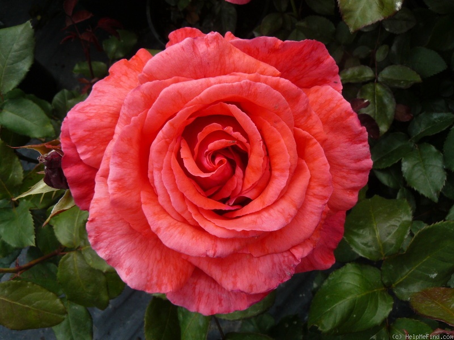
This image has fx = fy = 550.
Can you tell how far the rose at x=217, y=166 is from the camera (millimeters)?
I'd say 195 mm.
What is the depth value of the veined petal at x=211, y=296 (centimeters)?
That's 20.5 cm.
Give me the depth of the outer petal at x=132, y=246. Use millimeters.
About 194 mm from the camera.
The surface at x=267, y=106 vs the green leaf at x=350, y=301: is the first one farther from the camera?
No.
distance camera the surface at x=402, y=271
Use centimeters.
Approximately 25.2 cm.
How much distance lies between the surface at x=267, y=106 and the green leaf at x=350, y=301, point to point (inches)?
My estimate is 4.1 in.
